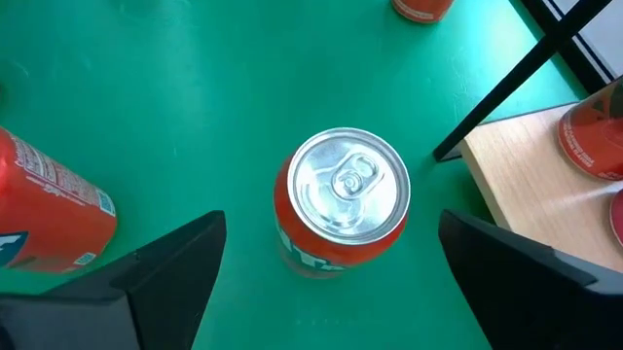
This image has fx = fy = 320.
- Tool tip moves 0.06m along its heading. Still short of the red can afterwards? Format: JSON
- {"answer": false}
